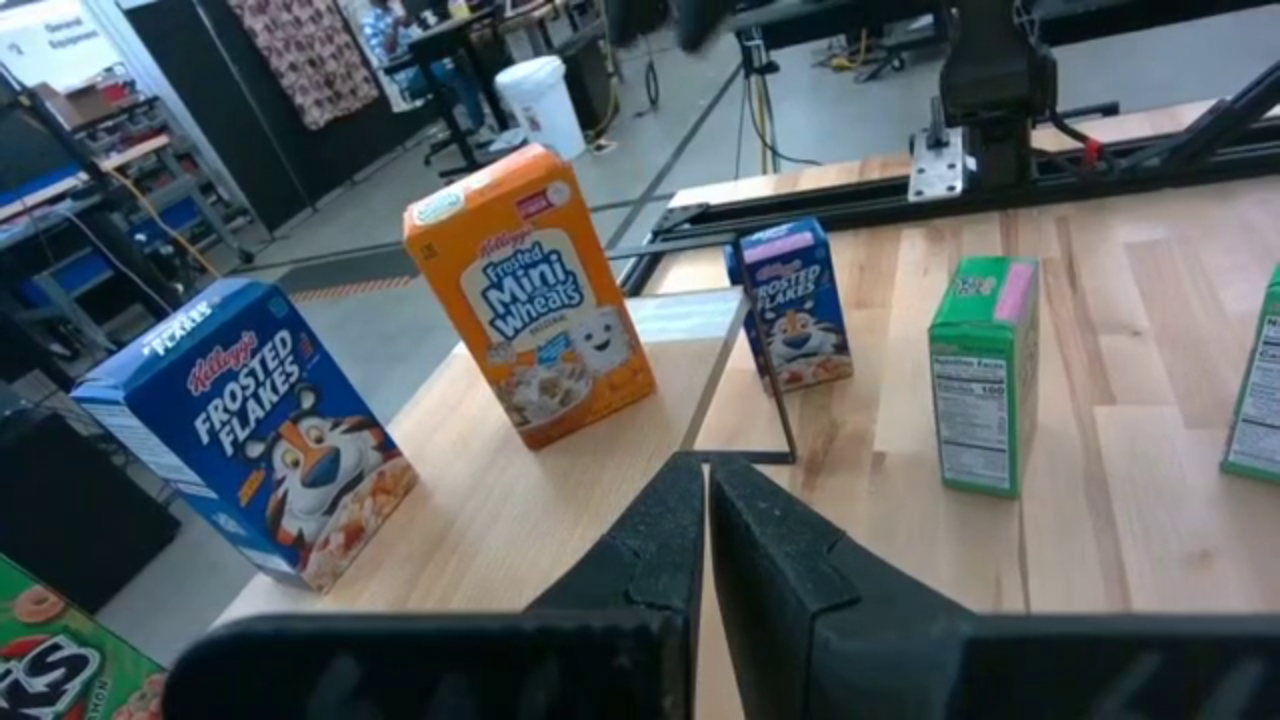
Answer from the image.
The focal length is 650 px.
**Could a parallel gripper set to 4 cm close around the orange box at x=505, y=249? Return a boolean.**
false

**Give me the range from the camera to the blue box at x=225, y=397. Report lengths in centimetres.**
Around 24.9 cm.

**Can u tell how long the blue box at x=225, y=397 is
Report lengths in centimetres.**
That's around 12.5 cm.

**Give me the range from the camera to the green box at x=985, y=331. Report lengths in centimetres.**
It's 32.0 cm away.

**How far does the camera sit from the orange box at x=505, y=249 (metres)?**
Around 0.270 m.

